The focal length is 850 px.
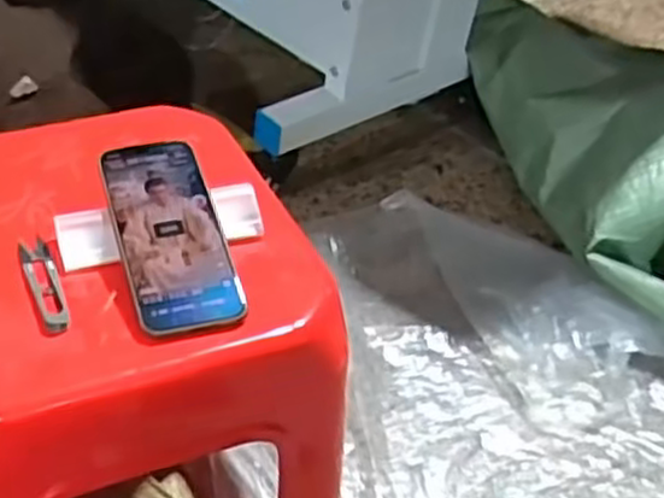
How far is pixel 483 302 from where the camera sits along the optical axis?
4.439 ft

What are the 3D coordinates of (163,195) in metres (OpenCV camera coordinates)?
(-0.125, -0.039, 0.617)

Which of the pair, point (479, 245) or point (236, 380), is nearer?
point (236, 380)

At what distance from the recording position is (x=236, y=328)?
0.584 metres

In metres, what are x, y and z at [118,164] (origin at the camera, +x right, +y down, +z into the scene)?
(-0.160, -0.063, 0.622)

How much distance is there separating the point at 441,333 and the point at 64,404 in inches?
33.66

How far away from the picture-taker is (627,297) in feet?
4.311

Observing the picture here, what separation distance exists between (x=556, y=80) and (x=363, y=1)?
0.437 metres

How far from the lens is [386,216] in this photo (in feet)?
4.851

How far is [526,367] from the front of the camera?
127.5cm

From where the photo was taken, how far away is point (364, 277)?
4.527 feet

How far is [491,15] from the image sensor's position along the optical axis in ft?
5.537

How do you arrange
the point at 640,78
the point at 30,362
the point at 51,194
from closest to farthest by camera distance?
1. the point at 30,362
2. the point at 51,194
3. the point at 640,78

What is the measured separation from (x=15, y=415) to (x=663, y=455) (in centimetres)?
96.5

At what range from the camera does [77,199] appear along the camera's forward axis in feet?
2.155

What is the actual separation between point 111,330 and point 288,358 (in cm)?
13.3

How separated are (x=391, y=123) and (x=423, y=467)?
2.556 ft

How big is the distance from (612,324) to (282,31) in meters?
0.733

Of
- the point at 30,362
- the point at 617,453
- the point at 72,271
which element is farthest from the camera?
the point at 617,453

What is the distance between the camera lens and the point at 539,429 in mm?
1215

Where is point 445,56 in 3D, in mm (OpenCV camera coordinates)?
(202, -359, 1647)

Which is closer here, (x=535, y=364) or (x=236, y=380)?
(x=236, y=380)

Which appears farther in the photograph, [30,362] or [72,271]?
[72,271]
